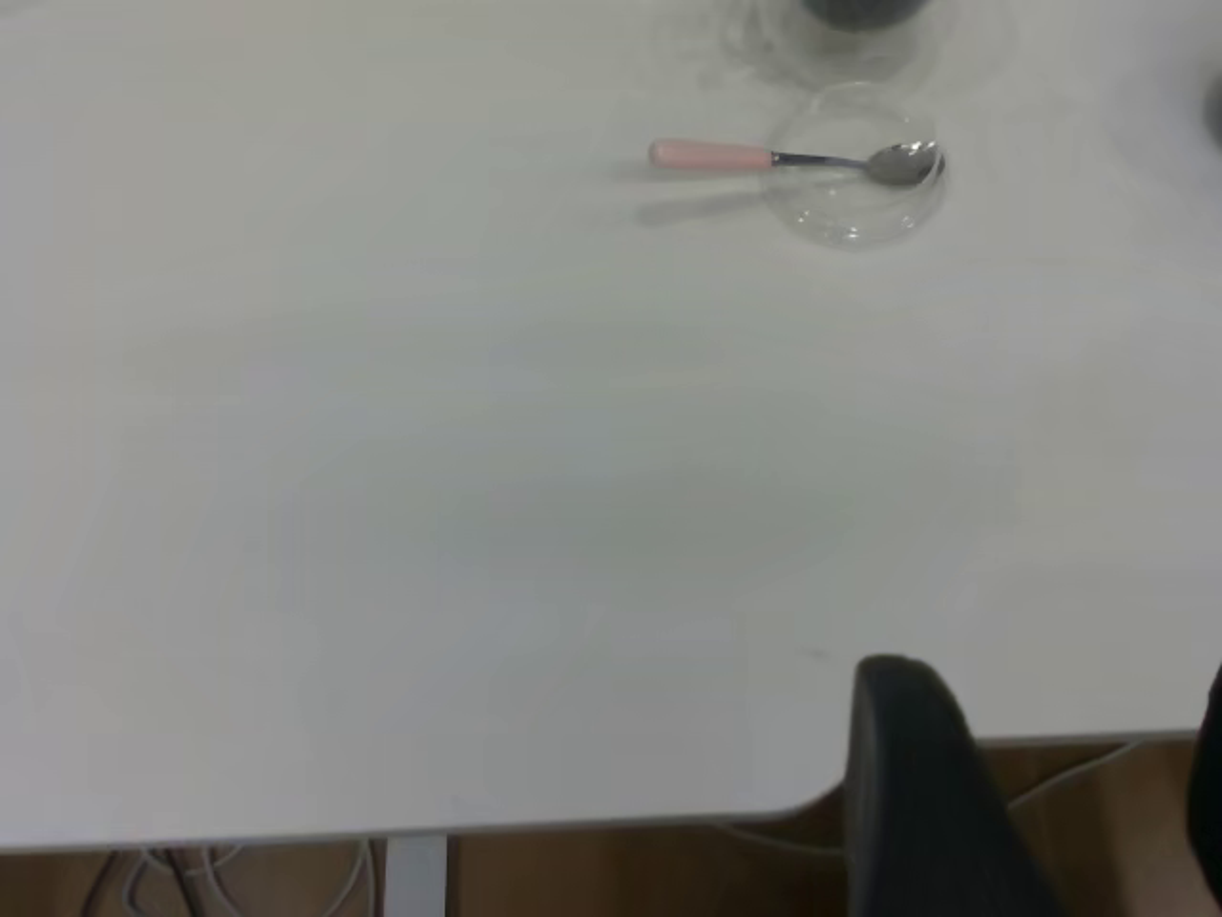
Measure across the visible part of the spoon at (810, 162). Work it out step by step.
Physical size ~ 14.1 cm
Endpoints: (651, 161), (944, 163)
Size in pixels = sqrt((944 - 651)**2 + (163 - 161)**2) = 293 px
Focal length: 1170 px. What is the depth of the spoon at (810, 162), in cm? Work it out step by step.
Distance from the camera = focal length * physical size / size in pixels = 1170 * 14.1 / 293 = 56.3 cm
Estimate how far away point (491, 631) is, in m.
0.477
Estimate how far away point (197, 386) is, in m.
0.526
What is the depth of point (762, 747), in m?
0.457
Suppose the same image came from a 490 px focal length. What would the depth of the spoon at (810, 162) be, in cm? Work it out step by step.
Distance from the camera = focal length * physical size / size in pixels = 490 * 14.1 / 293 = 23.6 cm
